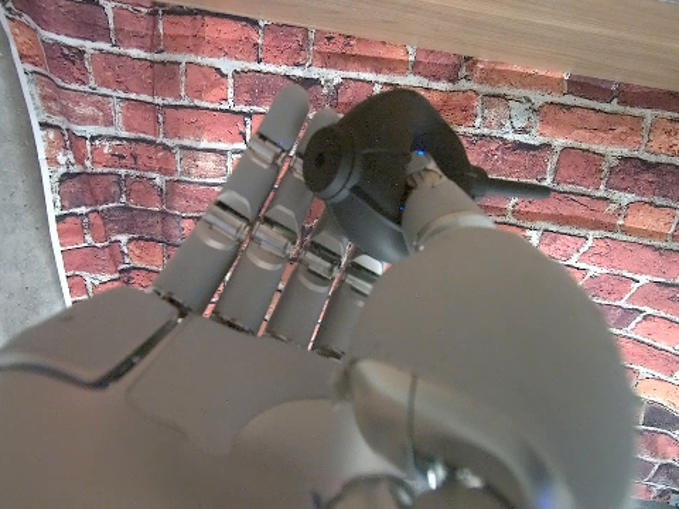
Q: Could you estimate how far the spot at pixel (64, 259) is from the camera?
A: Close to 21.1 in.
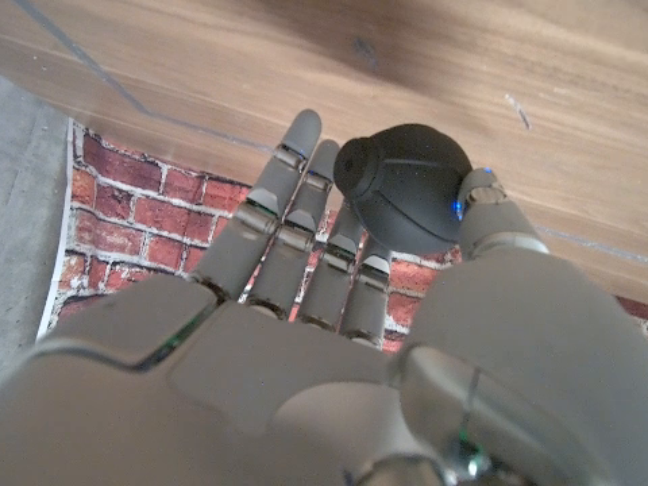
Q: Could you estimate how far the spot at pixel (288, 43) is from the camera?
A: Close to 7.5 in.
